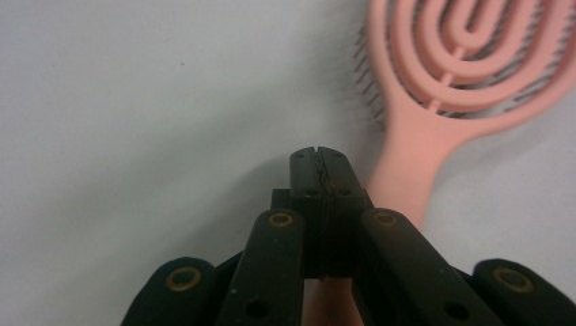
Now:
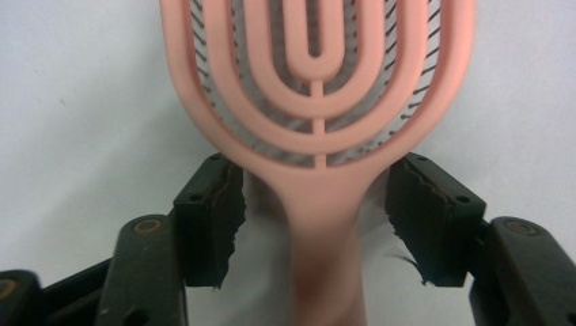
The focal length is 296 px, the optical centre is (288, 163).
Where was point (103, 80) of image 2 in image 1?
[222, 52]
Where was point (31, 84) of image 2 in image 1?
[160, 49]
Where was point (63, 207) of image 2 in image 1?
[153, 149]
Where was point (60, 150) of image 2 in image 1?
[167, 100]
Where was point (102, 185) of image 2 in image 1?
[197, 133]
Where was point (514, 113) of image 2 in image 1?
[562, 114]
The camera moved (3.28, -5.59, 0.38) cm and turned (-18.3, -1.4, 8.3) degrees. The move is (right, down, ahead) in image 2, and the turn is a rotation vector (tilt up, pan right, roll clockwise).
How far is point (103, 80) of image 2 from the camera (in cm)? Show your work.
Match in image 1: (222, 52)
Lens distortion: small
With the camera's turn undone = (222, 52) rotated by (18.3, 1.4, -8.3) degrees = (192, -60)
Parallax in y = -60 - 80 = -140 px
Pixels from centre = -60 - 163 = -223 px
Depth = (focal length * move down - pixels from centre * move ahead) / parallax = (296 * (-5.59) - (-223) * 0.38) / (-140) = (-1654.64 - (-84.74)) / (-140) = -1569.9 / (-140) = 11.2 cm
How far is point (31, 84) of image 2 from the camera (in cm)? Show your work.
Match in image 1: (160, 49)
Lens distortion: small
With the camera's turn undone = (160, 49) rotated by (18.3, 1.4, -8.3) degrees = (120, -52)
Parallax in y = -52 - 84 = -136 px
Pixels from centre = -52 - 163 = -215 px
Depth = (focal length * move down - pixels from centre * move ahead) / parallax = (296 * (-5.59) - (-215) * 0.38) / (-136) = (-1654.64 - (-81.7)) / (-136) = -1572.94 / (-136) = 11.6 cm
